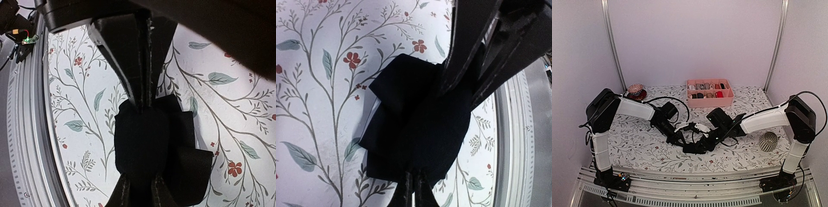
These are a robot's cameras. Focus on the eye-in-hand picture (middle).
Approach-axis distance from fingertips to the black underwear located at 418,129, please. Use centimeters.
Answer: 1.0
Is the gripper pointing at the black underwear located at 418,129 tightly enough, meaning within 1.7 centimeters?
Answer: no
